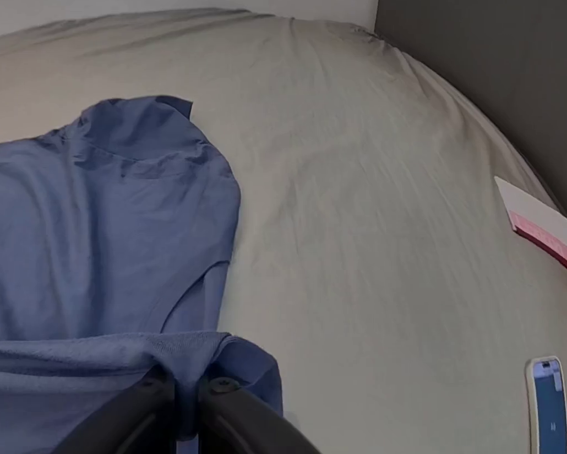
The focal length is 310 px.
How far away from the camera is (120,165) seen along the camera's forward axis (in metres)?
0.315

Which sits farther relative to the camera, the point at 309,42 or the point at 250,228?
the point at 309,42

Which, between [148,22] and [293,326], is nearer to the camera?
[293,326]

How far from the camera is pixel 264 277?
10.77 inches

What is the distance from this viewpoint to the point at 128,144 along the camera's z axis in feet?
1.084

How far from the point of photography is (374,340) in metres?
0.258

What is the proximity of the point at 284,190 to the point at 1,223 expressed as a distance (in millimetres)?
320

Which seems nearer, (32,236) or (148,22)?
(32,236)

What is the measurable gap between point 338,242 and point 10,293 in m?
0.320

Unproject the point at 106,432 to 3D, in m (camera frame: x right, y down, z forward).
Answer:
(-0.039, 0.050, 0.055)

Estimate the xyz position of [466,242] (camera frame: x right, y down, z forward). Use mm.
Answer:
(239, 17, 369)

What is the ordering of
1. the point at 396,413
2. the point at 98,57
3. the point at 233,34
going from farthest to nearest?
the point at 233,34
the point at 98,57
the point at 396,413

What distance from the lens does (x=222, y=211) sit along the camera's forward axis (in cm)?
30.9

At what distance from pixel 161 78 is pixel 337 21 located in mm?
946

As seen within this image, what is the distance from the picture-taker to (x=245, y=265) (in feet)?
0.910

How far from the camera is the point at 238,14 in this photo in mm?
942

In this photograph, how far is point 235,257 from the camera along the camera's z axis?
27.9 centimetres

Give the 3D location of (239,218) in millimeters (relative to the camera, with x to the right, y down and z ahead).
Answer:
(-44, -9, 311)

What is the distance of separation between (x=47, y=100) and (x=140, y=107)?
25.0 cm

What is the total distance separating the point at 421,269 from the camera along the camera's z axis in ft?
1.056

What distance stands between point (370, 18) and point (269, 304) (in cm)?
133.1

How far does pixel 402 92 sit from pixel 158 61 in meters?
0.537

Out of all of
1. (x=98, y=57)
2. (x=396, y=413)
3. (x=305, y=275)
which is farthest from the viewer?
(x=98, y=57)
